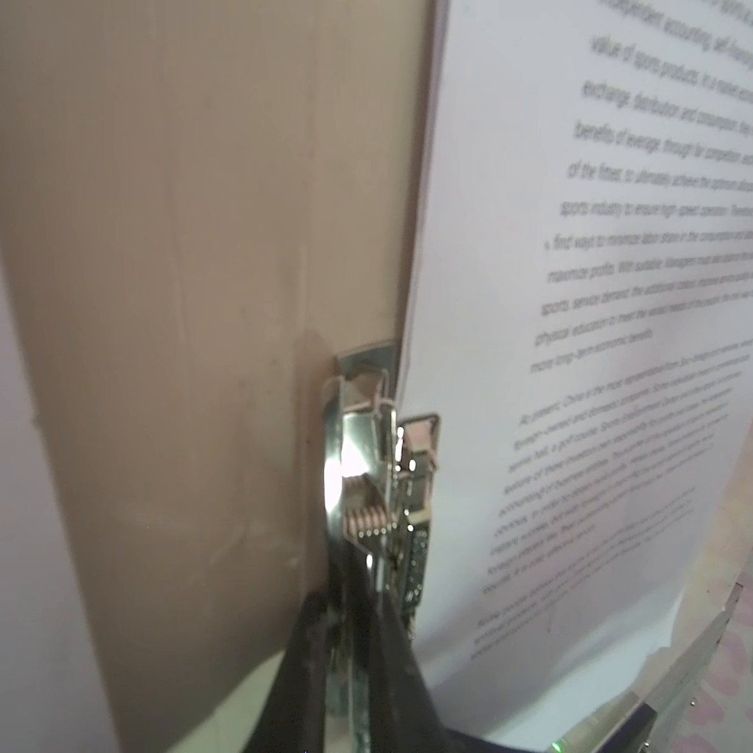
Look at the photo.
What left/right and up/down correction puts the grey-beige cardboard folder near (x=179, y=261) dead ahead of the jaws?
Left by 2.0 cm, up by 7.6 cm

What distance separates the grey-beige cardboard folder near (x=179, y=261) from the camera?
5.2 cm

